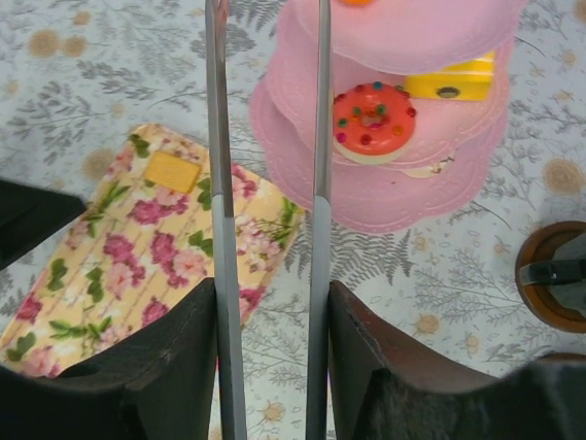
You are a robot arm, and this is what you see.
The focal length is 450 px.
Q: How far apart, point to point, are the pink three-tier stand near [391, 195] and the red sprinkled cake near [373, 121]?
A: It's about 13.7cm.
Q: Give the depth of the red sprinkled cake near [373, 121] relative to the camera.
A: Maybe 34.4cm.
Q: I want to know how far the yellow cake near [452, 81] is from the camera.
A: About 35.0cm.
